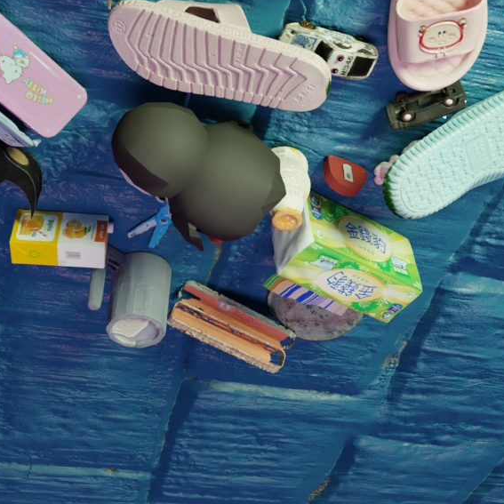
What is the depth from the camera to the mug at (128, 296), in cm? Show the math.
Edge pixels: (134, 251), (133, 348)
True size parallel to the image plane ≈ 13.0 cm
Apparent size = √((134 − 133)² + (348 − 251)²) = 97 px
Focal length ≈ 820 px
Depth = focal length × true size ÷ apparent size = 820 × 13.0 ÷ 97 = 109.9 cm
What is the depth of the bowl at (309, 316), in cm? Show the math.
Edge pixels: (266, 299), (361, 320)
True size parallel to the image plane ≈ 14.3 cm
Apparent size = √((361 − 266)² + (320 − 299)²) = 97 px
Depth = focal length × true size ÷ apparent size = 820 × 14.3 ÷ 97 = 120.9 cm
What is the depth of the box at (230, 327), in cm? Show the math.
Edge pixels: (175, 302), (286, 358)
True size parallel to the image plane ≈ 17.9 cm
Apparent size = √((286 − 175)² + (358 − 302)²) = 124 px
Depth = focal length × true size ÷ apparent size = 820 × 17.9 ÷ 124 = 118.4 cm
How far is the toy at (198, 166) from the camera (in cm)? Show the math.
Edge pixels: (134, 107), (253, 230)
True size parallel to the image plane ≈ 19.0 cm
Apparent size = √((253 − 134)² + (230 − 107)²) = 171 px
Depth = focal length × true size ÷ apparent size = 820 × 19.0 ÷ 171 = 91.1 cm
